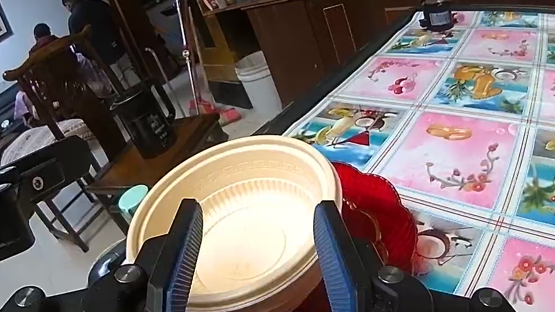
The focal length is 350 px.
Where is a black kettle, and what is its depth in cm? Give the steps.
Position in the image: (149, 128)
Opposite edges: (129, 88), (169, 147)
Span in pixels = √((169 − 129)² + (147 − 88)²) = 71 px
Real span ≈ 24.7 cm
Depth = focal length × real span ÷ span in pixels = 350 × 24.7 ÷ 71 = 121.8 cm
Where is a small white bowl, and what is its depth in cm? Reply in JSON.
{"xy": [258, 189], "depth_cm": 26.5}
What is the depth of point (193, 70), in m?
2.30
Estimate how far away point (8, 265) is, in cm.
168.0
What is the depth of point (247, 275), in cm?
21.4
